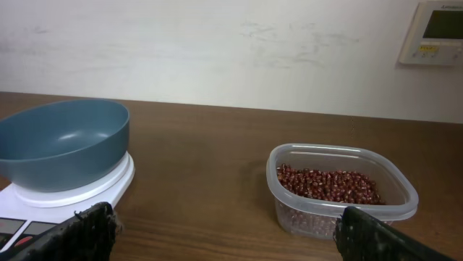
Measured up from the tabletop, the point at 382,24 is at 0.221m.
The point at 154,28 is 0.191m above the tabletop.
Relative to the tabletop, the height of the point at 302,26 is 0.209m.
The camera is 0.252m above the tabletop.
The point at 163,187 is 0.000m above the tabletop.
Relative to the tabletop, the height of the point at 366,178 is 0.047m.
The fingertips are 0.176m off the tabletop.
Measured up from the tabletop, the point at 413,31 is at 0.210m.
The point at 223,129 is 0.000m above the tabletop.
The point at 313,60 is 0.135m above the tabletop.
